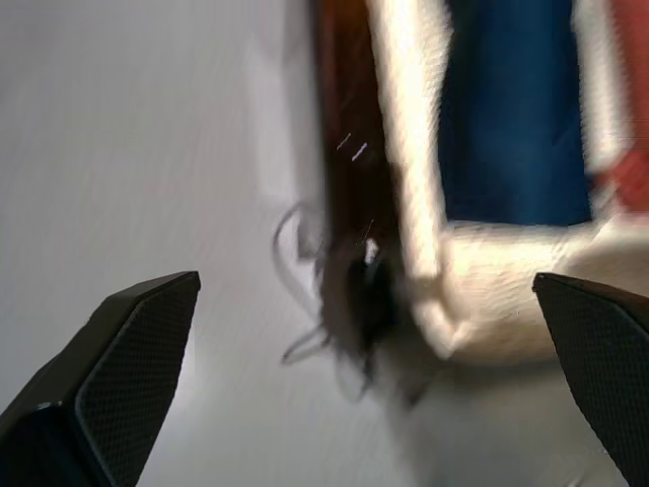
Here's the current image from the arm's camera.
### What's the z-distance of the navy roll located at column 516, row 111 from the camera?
The navy roll located at column 516, row 111 sits 22.3 centimetres from the camera.

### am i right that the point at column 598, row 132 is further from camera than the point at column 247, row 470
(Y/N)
N

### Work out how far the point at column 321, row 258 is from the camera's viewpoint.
The point at column 321, row 258 lies at roughly 58.9 centimetres from the camera.

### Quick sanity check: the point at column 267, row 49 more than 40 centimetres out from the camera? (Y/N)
Y

